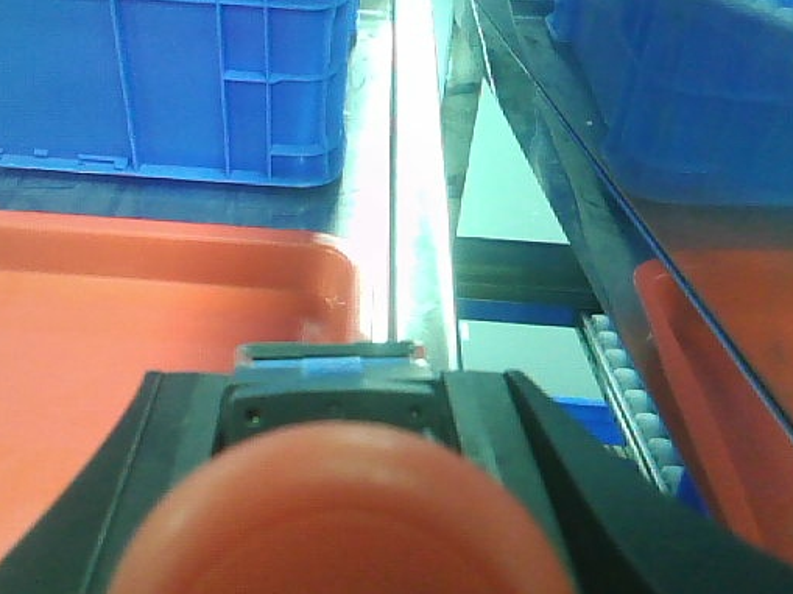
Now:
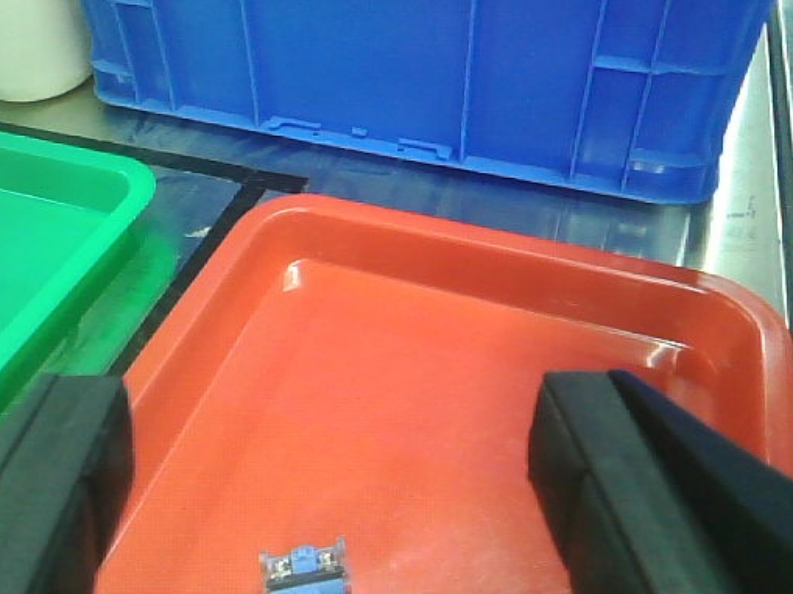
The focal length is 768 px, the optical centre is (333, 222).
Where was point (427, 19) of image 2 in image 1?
[80, 47]
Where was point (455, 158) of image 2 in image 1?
[131, 167]
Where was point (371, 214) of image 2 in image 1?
[44, 221]
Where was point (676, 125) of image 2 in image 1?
[298, 122]
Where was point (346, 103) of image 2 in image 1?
[23, 127]
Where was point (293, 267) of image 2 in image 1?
out of view
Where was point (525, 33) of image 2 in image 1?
[165, 55]
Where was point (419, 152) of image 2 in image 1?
[98, 164]
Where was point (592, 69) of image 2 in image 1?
[223, 82]
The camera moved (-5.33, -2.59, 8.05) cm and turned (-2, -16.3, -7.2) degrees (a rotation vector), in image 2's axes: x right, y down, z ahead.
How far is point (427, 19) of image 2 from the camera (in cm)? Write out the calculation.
Same point in image 1: (80, 47)
Lens distortion: small
With the camera's turn undone = (80, 47) rotated by (2, 16.3, 7.2) degrees = (330, 11)
Parallax in x = 330 - 427 = -97 px
Pixels from centre = 330 - 333 = -3 px
Depth = (focal length * move right - pixels from centre * move ahead) / parallax = (768 * (-5.33) - (-3) * 8.05) / (-97) = (-4093.44 - (-24.15)) / (-97) = -4069.29 / (-97) = 42.0 cm
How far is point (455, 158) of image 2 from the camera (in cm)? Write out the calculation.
Same point in image 1: (131, 167)
Lens distortion: small
With the camera's turn undone = (131, 167) rotated by (2, 16.3, 7.2) degrees = (363, 131)
Parallax in x = 363 - 455 = -92 px
Pixels from centre = 363 - 333 = 30 px
Depth = (focal length * move right - pixels from centre * move ahead) / parallax = (768 * (-5.33) - 30 * 8.05) / (-92) = (-4093.44 - 241.5) / (-92) = -4334.94 / (-92) = 47.1 cm
